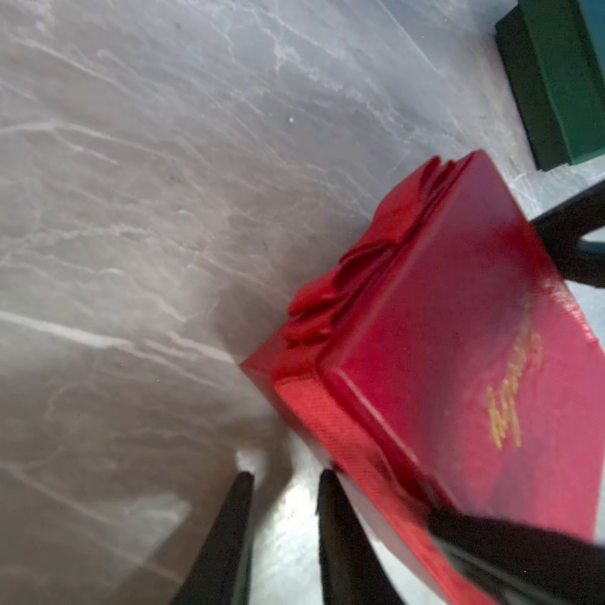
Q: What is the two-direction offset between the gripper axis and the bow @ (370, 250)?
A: Right 0.018 m, up 0.063 m.
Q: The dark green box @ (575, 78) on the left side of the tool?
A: No.
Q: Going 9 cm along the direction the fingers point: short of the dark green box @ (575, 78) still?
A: Yes.
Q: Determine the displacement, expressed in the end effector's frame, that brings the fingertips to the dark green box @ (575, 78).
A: Right 0.139 m, up 0.102 m, forward 0.129 m.
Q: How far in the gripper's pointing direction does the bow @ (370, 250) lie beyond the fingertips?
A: Around 0.008 m.
